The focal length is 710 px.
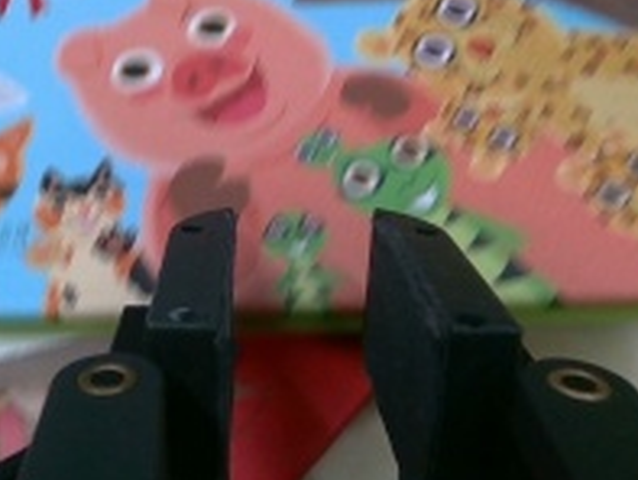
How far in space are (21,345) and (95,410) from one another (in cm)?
6.3

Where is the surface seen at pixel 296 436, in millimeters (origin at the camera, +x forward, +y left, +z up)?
(125, 4, -34)

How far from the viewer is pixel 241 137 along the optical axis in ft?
0.419

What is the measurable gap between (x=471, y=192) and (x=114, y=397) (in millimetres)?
65

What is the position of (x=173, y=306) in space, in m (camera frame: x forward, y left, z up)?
(0.070, 0.015, -0.007)

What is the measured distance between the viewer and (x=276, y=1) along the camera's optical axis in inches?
5.59

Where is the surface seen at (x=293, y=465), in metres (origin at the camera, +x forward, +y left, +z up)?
(0.123, 0.005, -0.039)

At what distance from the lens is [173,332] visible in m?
0.067

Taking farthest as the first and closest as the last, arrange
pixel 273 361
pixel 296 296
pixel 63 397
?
pixel 273 361 → pixel 296 296 → pixel 63 397

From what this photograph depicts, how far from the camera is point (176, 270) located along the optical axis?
3.04 inches

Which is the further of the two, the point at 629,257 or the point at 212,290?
the point at 629,257

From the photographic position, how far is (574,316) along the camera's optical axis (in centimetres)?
10.4

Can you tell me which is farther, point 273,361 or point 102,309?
point 273,361

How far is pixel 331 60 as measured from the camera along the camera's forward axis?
12.9cm

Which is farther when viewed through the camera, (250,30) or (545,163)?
(250,30)

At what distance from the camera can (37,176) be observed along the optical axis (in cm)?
12.0

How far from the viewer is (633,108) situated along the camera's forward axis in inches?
4.65

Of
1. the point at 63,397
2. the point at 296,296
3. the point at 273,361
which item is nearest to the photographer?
the point at 63,397

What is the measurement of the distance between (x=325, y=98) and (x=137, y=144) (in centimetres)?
3.5

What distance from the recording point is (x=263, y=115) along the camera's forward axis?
0.428ft

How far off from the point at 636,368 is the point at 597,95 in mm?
57
